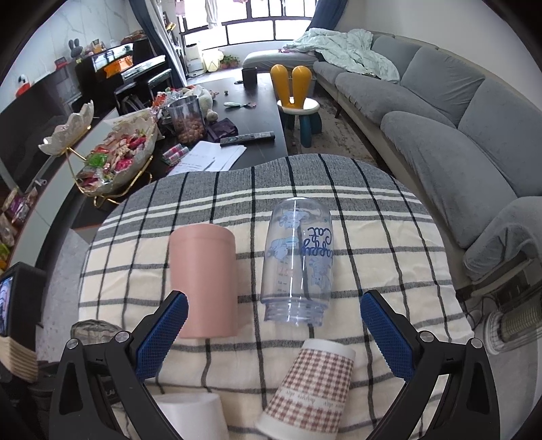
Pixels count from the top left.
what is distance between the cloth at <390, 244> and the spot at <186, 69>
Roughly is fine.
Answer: 471 centimeters
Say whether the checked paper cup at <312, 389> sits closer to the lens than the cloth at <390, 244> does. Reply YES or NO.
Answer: YES
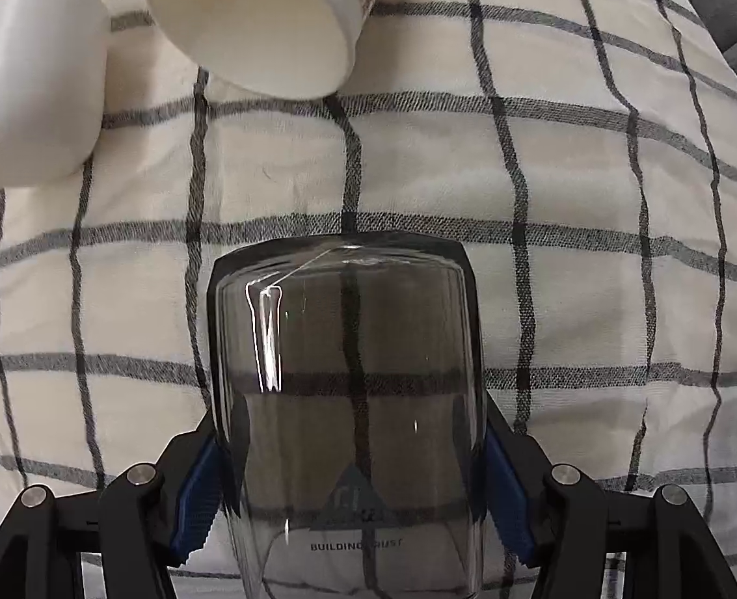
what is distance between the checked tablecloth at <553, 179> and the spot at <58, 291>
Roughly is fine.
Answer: 20 centimeters
